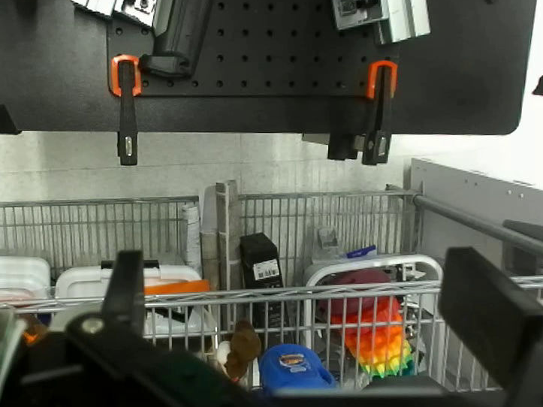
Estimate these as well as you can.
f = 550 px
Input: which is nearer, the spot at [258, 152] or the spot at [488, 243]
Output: spot at [488, 243]
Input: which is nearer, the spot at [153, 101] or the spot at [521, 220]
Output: spot at [153, 101]
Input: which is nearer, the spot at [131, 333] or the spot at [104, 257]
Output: spot at [131, 333]
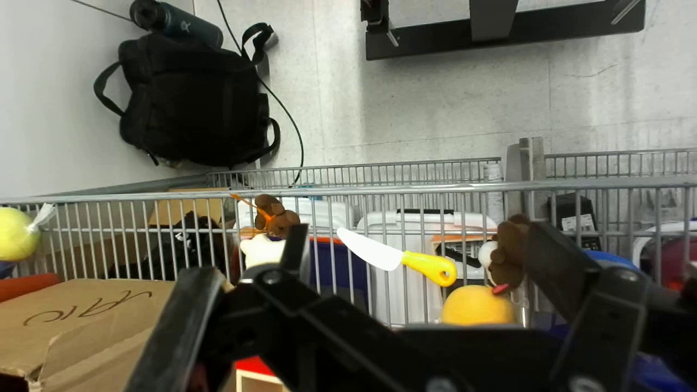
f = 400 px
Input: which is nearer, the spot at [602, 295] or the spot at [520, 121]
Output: spot at [602, 295]
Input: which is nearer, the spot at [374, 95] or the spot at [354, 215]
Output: spot at [354, 215]
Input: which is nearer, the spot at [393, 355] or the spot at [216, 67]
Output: spot at [393, 355]
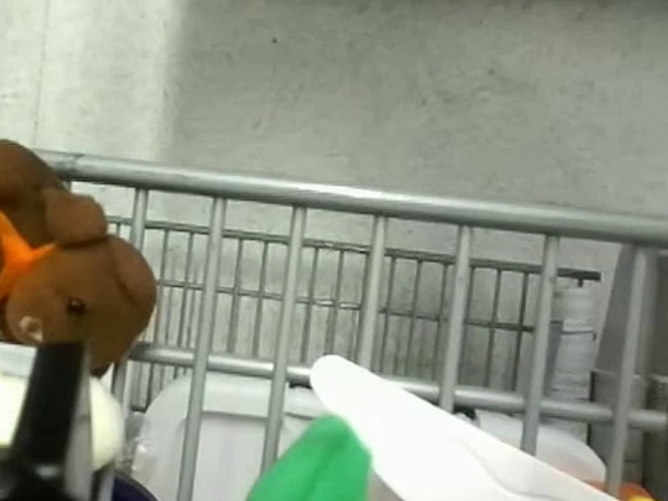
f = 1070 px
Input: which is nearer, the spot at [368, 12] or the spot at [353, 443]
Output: spot at [353, 443]
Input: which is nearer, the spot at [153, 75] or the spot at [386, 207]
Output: spot at [386, 207]
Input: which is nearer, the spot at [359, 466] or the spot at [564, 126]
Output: spot at [359, 466]
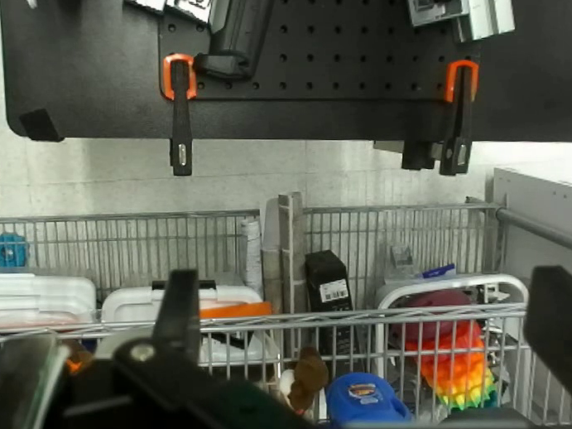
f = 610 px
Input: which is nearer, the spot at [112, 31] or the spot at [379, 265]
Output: spot at [112, 31]
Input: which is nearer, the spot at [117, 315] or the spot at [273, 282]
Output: spot at [117, 315]
